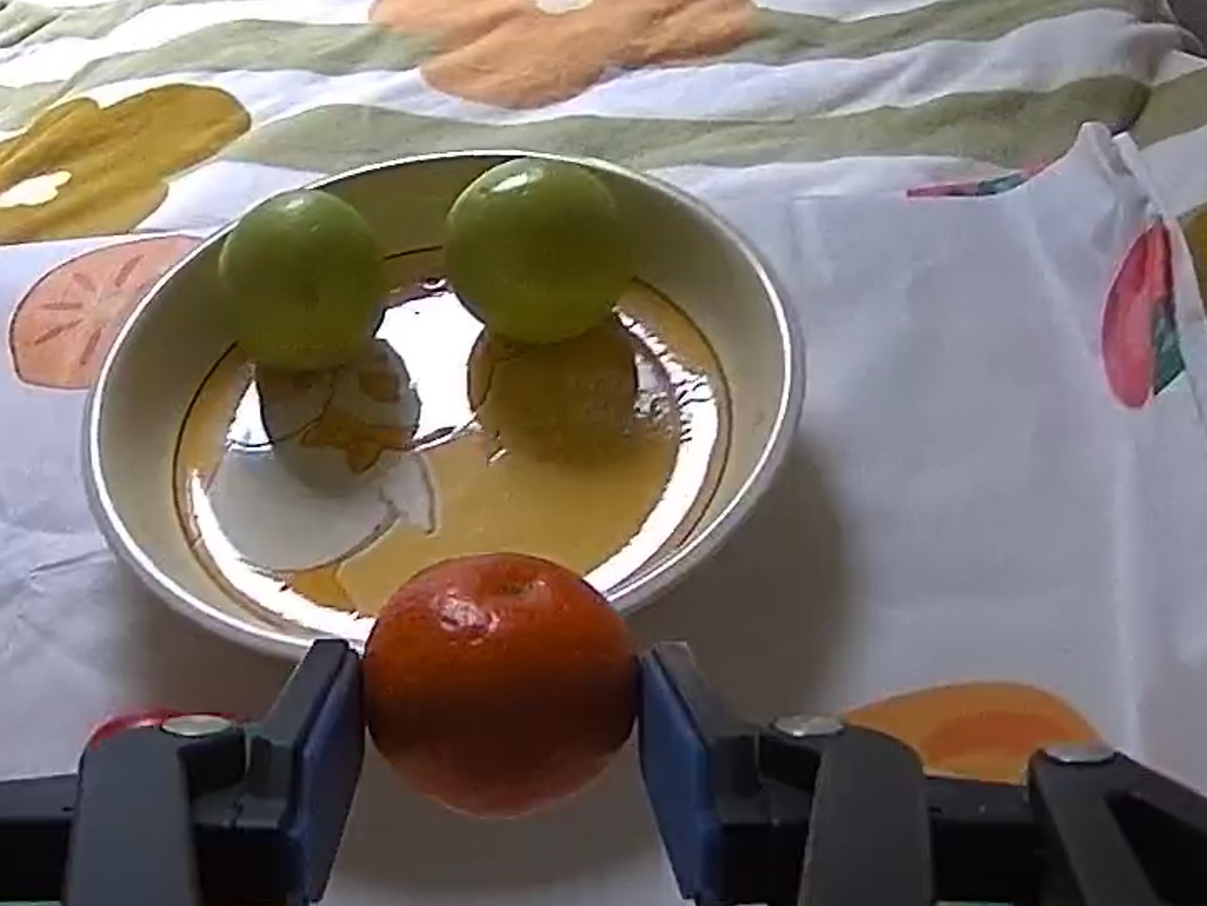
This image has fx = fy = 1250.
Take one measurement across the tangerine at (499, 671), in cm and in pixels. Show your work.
Actual size ≈ 3.1 cm
Opposite edges: (486, 555), (516, 815)
Size in the image = √((516 − 486)² + (815 − 555)²) = 262 px
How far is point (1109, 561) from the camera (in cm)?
30.0
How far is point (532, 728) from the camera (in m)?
0.13
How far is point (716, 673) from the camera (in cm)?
29.7
